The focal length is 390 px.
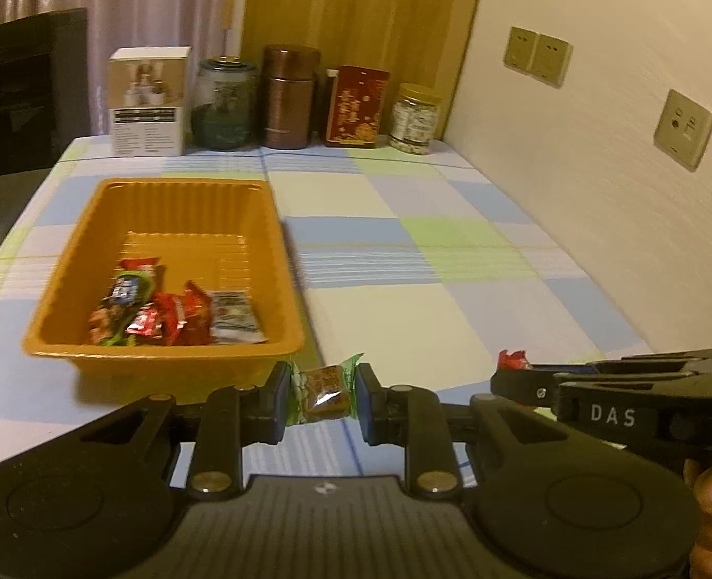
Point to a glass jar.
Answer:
(223, 104)

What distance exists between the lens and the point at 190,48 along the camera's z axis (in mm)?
525

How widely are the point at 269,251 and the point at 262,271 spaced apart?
21 millimetres

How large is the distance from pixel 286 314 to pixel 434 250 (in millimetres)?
285

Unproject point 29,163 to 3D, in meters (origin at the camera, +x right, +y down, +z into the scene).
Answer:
(-0.759, -0.293, 0.625)

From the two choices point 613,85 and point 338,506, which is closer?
point 338,506

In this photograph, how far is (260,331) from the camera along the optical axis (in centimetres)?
34.0

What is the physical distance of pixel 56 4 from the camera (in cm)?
82.7

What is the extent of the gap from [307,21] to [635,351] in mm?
802

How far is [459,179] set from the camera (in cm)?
73.3

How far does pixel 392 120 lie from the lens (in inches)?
30.42

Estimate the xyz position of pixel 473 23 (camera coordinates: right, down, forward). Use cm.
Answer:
(28.8, -61.1, 71.3)

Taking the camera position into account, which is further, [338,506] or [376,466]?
[376,466]

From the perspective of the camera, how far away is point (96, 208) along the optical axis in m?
0.338

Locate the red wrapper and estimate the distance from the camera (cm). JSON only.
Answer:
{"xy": [513, 361], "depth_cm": 20.6}

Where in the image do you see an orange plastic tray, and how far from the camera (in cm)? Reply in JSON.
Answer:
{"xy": [76, 260], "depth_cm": 28.3}

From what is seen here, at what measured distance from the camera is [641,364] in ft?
0.542

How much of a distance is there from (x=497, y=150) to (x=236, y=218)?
572 millimetres

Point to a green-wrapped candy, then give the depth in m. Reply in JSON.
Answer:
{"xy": [324, 389], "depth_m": 0.137}

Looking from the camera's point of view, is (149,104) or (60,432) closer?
(60,432)

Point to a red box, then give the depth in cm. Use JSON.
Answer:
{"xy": [355, 107], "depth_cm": 68.9}

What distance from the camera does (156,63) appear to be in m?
0.475

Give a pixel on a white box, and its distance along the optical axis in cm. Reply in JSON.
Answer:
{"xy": [149, 102], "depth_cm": 51.5}
